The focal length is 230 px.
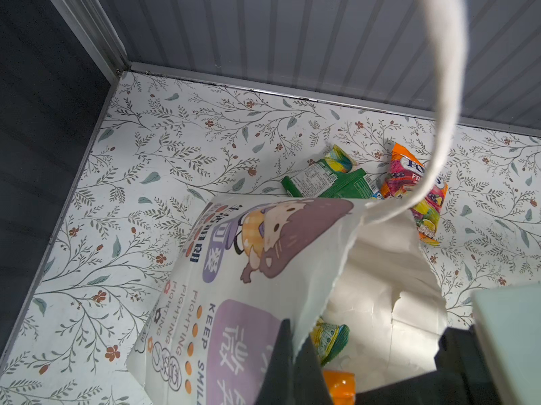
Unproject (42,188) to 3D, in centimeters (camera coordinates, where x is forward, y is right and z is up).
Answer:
(39.5, -35.5, 2.1)

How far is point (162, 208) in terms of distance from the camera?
403mm

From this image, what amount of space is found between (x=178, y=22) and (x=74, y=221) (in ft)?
1.21

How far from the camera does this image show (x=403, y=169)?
410 mm

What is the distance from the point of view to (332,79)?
49.5 cm

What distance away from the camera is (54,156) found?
0.41 m

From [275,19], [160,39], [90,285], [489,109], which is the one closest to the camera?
[90,285]

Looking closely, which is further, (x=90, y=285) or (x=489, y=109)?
(x=489, y=109)

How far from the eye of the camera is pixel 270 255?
11.2 cm

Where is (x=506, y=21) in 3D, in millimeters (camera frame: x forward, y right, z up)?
(342, 393, 284)

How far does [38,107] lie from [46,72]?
54 millimetres

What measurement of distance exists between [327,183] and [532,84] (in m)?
0.49

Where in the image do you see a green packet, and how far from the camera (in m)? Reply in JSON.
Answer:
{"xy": [329, 182], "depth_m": 0.399}

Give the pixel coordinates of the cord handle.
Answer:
[449,105]

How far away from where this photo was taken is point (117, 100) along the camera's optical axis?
1.529 feet

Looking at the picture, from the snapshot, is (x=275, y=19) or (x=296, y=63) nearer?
(x=275, y=19)

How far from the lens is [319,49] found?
439 mm

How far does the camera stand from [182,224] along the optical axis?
0.40 metres

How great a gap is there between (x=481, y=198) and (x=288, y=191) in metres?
0.41
